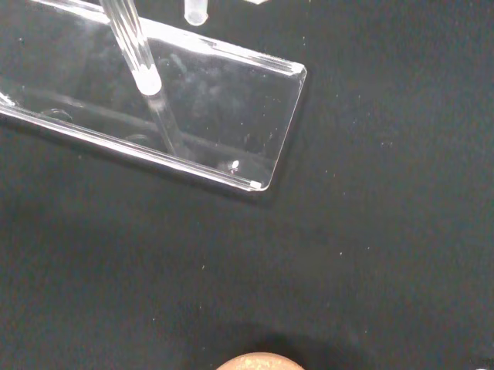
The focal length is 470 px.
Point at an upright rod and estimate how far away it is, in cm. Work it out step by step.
Pixel: (133, 45)
Opposite edges: (121, 50), (147, 39)
Span in the image = sqrt((147 - 121)^2 + (50 - 39)^2) = 28 px
Physical span ≈ 1.6 cm
Depth = focal length * physical span / span in the image = 470 * 1.6 / 28 = 26.9 cm
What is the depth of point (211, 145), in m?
0.31
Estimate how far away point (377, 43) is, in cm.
33.8
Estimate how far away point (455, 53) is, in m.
0.34
